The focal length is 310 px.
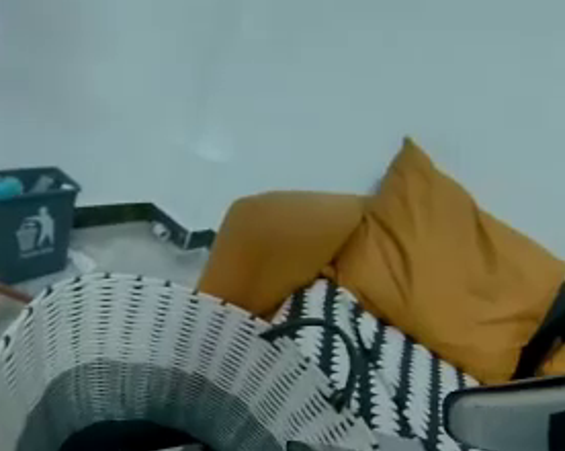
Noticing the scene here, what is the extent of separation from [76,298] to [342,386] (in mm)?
369

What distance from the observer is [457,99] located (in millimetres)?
832

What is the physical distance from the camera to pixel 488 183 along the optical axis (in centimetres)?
81.2

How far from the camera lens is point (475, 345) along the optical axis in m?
0.547

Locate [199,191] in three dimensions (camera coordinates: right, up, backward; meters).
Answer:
(-0.321, 0.140, -1.204)

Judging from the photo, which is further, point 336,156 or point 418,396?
point 336,156

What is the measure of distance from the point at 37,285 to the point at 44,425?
22.89 inches

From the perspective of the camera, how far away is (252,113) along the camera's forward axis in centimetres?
109.2

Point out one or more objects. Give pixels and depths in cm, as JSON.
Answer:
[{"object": "small bin", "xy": [23, 226], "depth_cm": 62.9}, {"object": "basket", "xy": [164, 335], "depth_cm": 37.1}]

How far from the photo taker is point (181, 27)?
964 mm

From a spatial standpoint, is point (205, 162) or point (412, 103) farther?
point (205, 162)

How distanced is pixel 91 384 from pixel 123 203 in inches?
35.28

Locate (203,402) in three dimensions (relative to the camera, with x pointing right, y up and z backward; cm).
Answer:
(-11.4, -26.2, -39.8)

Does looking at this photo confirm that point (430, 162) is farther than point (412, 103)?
No

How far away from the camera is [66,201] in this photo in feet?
2.360

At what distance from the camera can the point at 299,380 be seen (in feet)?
1.120

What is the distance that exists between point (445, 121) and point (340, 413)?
2.751 ft

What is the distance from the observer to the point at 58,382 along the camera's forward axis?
0.300m
